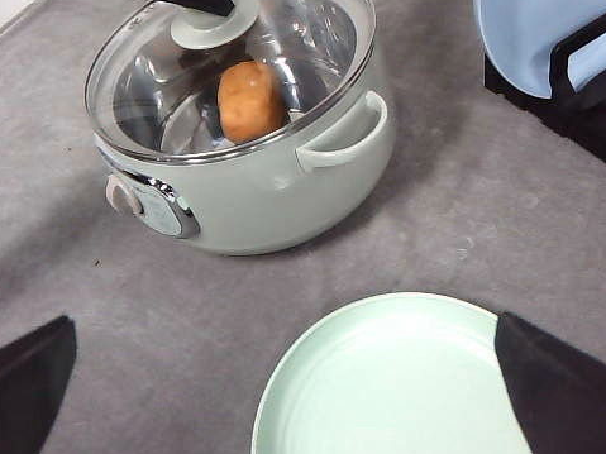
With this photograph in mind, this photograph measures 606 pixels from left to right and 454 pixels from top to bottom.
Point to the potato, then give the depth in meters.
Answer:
[252,103], 0.468 meters

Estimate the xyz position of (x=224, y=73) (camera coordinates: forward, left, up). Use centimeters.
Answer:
(50.3, 7.0, 13.7)

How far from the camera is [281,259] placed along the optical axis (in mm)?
484

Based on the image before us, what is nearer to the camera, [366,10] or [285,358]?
[285,358]

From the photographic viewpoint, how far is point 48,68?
0.749 metres

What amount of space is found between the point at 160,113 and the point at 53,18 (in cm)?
46.4

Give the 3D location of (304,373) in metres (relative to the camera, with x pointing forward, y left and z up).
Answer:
(0.404, -0.001, -0.102)

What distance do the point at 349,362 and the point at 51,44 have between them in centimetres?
64.4

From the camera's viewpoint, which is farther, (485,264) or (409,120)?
(409,120)

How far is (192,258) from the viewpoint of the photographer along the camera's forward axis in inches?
19.93

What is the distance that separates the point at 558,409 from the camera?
93 mm

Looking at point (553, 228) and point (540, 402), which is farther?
point (553, 228)

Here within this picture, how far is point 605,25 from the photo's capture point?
17.96 inches

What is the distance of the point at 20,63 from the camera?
2.538ft

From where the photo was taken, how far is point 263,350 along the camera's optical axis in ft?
1.441

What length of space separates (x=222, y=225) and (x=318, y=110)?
11.4 cm

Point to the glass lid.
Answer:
(230, 60)

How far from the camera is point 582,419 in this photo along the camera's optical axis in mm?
87

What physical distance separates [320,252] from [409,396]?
0.140 metres
